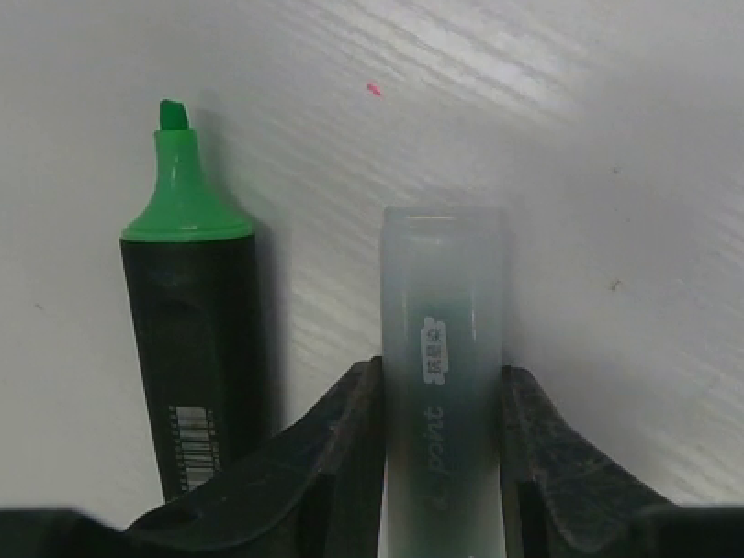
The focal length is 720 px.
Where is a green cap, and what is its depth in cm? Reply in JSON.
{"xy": [184, 210], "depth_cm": 13.8}
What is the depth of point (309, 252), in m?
0.15
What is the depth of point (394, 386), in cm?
13.9
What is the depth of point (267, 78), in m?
0.14
